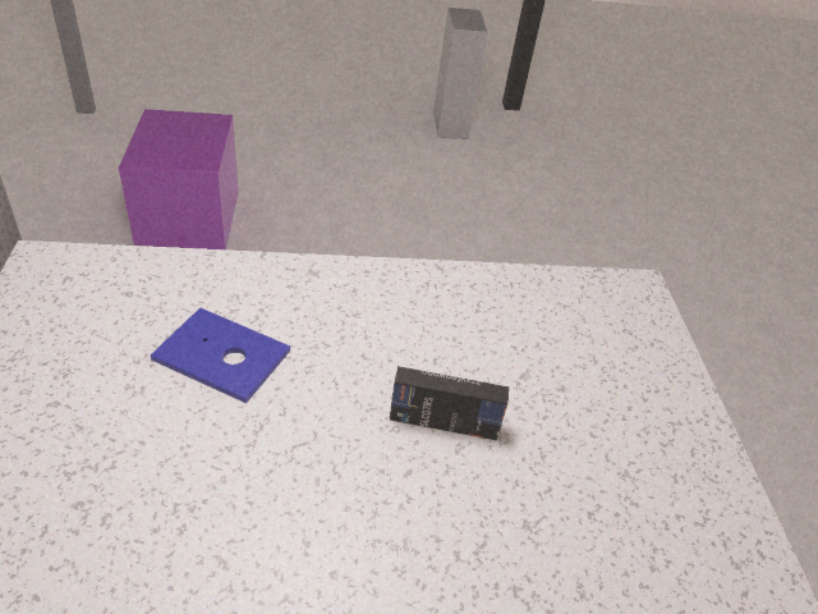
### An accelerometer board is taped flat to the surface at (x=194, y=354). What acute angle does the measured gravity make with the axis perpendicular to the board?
0°

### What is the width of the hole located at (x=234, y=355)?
34 mm

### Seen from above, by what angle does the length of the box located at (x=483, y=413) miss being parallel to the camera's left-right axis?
9°

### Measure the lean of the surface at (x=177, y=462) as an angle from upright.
90°

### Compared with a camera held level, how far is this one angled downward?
43°

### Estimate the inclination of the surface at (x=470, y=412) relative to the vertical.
0°

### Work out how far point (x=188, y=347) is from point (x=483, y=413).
440 mm

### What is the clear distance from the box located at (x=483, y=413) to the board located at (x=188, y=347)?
179 mm

